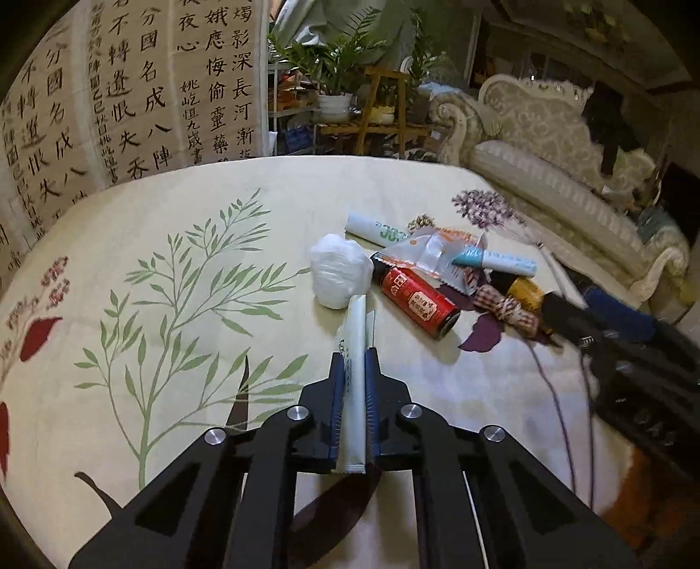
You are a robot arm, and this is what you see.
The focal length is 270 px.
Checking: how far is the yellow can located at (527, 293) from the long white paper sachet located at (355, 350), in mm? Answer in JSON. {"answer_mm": 144}
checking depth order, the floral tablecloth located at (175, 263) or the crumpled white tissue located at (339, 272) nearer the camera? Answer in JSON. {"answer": "crumpled white tissue"}
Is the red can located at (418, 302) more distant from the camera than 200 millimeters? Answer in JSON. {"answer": false}
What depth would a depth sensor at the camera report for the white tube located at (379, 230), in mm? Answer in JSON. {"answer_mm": 215}
